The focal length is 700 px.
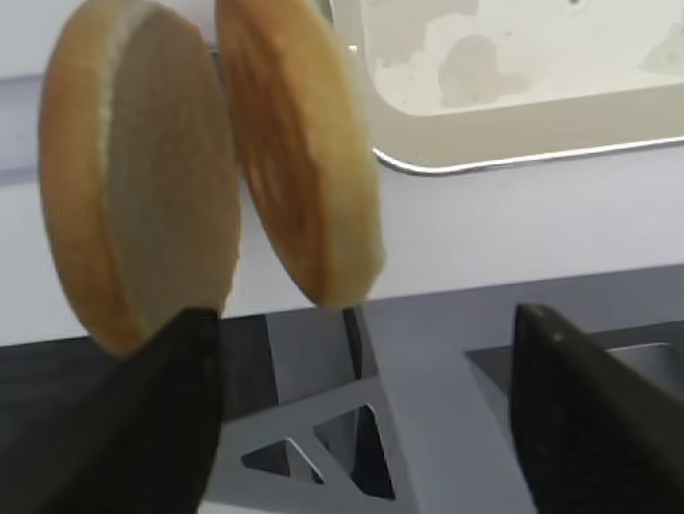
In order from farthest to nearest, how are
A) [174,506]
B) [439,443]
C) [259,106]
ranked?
1. [439,443]
2. [259,106]
3. [174,506]

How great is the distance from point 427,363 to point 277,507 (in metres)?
0.203

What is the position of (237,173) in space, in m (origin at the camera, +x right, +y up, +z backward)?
(-0.032, 0.026, -0.216)

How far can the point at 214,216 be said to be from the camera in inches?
7.66

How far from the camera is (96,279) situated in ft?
0.461

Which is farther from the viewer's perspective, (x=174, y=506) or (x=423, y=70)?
(x=423, y=70)

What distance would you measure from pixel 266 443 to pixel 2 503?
11.80 inches

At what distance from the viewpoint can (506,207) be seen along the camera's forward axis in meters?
0.243

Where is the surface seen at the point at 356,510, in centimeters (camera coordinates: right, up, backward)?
(0.8, -13.3, -38.6)

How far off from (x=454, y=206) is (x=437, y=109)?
3.7cm

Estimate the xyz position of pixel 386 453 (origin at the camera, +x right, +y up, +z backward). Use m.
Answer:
(0.028, -0.122, -0.451)

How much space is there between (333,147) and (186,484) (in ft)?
0.222

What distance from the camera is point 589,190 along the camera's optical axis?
240 millimetres

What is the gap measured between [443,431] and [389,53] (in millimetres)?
320

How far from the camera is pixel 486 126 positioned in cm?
21.8

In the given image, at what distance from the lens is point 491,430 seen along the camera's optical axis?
1.540 feet

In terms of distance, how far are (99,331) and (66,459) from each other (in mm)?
78

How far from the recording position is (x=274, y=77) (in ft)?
0.484

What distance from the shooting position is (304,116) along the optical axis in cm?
14.1

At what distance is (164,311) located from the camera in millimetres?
160

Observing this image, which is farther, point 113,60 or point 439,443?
point 439,443

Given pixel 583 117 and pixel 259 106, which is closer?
pixel 259 106

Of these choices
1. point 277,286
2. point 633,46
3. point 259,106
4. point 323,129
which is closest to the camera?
point 323,129
